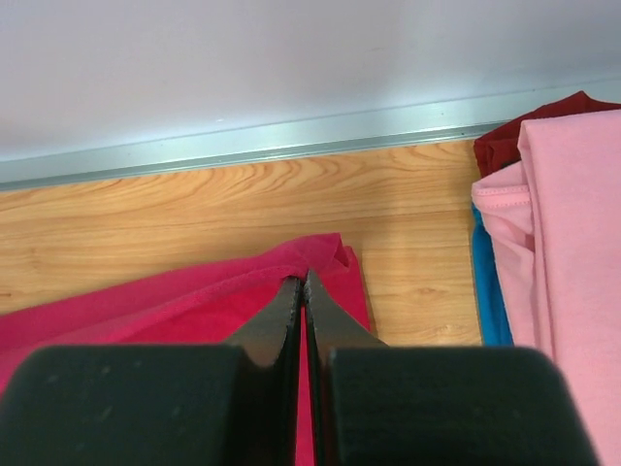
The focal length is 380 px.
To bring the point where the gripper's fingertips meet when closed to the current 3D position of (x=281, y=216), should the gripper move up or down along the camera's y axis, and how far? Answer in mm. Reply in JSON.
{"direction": "up", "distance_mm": 32}

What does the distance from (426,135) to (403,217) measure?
0.062m

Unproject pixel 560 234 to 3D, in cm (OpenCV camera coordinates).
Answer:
(12.3, 0.1, 17.9)

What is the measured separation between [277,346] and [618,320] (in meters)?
0.178

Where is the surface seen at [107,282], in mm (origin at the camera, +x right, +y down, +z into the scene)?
(-164, 42, 308)

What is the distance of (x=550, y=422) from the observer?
0.099 feet

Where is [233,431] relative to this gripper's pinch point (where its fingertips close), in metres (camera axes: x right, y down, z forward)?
(-0.006, 0.000, -0.112)

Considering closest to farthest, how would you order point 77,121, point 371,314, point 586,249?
point 586,249 → point 371,314 → point 77,121

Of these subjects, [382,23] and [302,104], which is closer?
[382,23]

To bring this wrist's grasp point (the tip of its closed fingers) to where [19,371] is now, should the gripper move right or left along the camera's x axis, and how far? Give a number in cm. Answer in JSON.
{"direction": "left", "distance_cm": 2.5}

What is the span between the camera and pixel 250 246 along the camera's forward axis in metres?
0.283

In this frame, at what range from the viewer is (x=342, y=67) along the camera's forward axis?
22.1 centimetres

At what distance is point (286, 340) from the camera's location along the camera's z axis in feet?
0.275

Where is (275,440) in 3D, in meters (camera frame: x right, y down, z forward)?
(-0.005, 0.035, 0.063)

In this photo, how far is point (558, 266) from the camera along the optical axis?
0.583 feet

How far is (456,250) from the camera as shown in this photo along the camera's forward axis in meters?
0.248

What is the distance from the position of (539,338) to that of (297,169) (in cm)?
18.6

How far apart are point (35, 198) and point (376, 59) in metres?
0.322

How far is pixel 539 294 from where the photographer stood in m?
0.183

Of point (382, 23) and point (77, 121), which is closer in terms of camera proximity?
point (382, 23)

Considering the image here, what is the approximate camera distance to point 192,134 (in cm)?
30.1

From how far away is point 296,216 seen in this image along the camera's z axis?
27.8cm

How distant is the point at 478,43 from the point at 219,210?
20.4cm

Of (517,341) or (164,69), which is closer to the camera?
(517,341)

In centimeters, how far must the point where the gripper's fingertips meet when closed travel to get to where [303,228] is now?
12.8

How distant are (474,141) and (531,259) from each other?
8.8 cm

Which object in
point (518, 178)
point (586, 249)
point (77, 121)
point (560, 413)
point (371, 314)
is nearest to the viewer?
point (560, 413)
